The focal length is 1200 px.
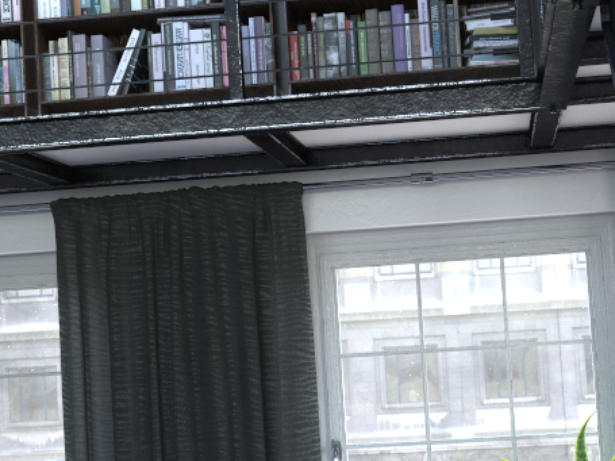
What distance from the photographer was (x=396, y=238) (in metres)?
4.51

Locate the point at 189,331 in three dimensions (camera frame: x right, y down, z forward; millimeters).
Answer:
(-427, 371, 4398)

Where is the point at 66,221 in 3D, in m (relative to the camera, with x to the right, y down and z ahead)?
(-0.89, -0.03, 4.50)

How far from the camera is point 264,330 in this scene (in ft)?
14.3

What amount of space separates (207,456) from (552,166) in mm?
1619

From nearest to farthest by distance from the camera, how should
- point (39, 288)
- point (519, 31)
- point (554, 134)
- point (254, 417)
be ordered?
point (519, 31), point (554, 134), point (254, 417), point (39, 288)

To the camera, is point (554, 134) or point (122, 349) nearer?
point (554, 134)

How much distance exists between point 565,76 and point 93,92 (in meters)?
1.95

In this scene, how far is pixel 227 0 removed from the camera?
3581mm

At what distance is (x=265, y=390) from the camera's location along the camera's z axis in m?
4.35

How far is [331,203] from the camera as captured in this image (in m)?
4.43

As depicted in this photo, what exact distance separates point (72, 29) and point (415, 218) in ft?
4.71

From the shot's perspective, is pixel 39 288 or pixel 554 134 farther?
pixel 39 288

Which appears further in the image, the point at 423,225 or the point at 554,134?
the point at 423,225

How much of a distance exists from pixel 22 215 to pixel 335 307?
4.06 ft

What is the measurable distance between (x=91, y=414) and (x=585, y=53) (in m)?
2.36

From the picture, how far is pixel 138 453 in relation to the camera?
4.39m

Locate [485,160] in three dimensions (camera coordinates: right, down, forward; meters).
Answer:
(0.65, -0.26, 4.35)

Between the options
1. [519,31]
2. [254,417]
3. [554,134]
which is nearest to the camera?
[519,31]

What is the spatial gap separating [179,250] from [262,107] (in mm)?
1014

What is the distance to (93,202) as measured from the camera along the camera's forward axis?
14.7 feet

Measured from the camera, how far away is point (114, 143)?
11.9 ft

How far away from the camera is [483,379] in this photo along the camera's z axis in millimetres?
4433
